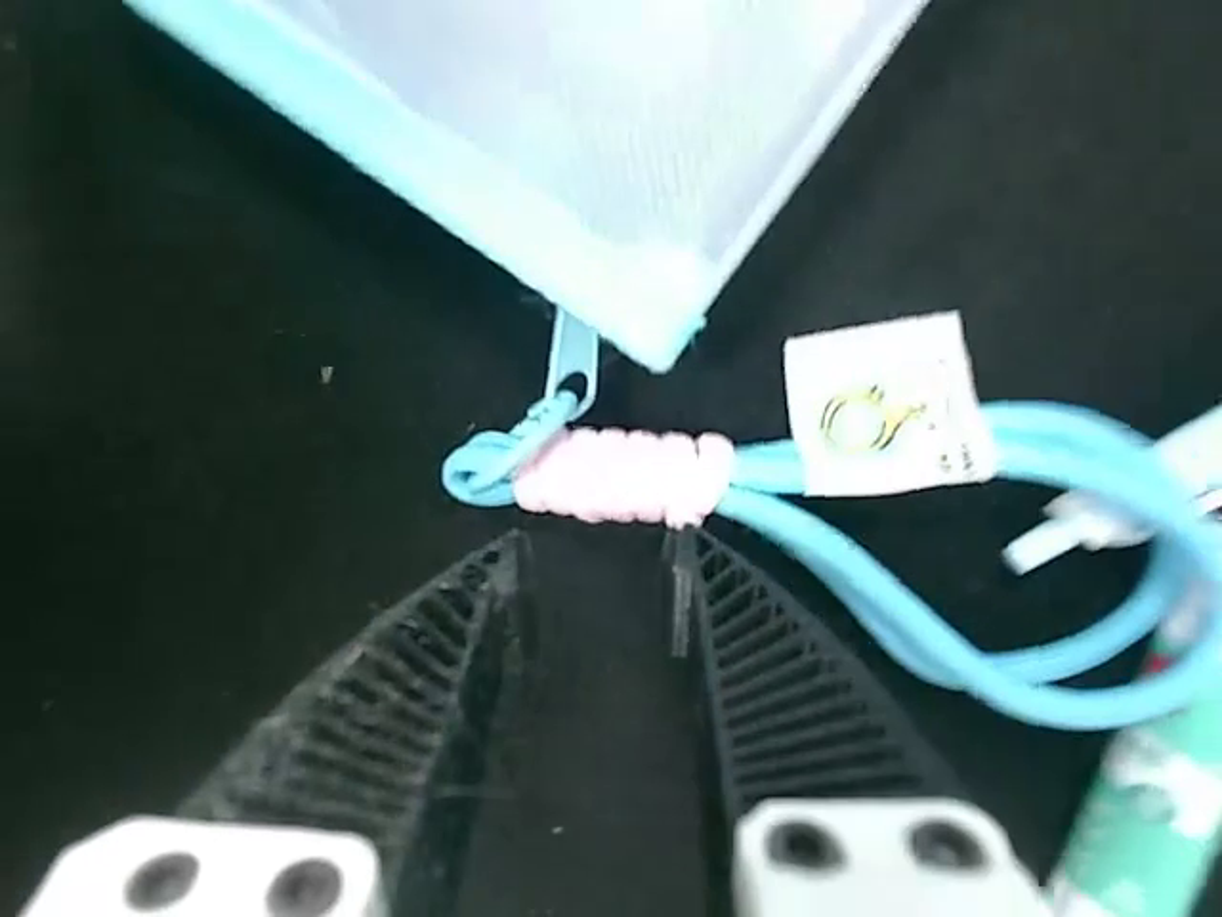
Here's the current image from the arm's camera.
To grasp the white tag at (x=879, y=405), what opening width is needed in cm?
3.1 centimeters
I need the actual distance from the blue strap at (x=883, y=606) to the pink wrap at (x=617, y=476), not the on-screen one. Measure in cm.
4.9 centimeters
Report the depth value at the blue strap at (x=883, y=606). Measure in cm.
14.4 centimeters
